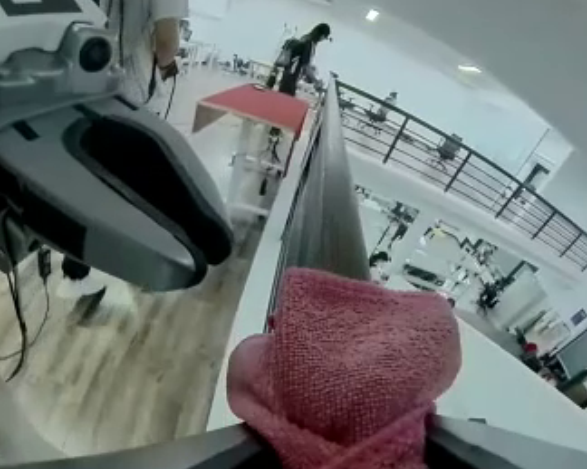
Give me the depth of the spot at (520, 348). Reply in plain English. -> The spot at (520, 348) lies at roughly 5.89 meters from the camera.
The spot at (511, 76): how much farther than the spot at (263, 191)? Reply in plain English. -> Measured from the camera, the spot at (511, 76) sits behind the spot at (263, 191) by 0.60 meters.
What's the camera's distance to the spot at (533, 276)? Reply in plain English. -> Relative to the camera, the spot at (533, 276) sits at a depth of 6.27 meters.
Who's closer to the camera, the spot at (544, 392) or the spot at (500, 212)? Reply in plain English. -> The spot at (544, 392) and the spot at (500, 212) differ in depth, and the closer of them is the spot at (544, 392).
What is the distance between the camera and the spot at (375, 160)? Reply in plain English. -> Relative to the camera, the spot at (375, 160) sits at a depth of 4.61 meters.
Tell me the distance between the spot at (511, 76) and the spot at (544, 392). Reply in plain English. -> From the spot at (511, 76) to the spot at (544, 392) it is 4.54 meters.
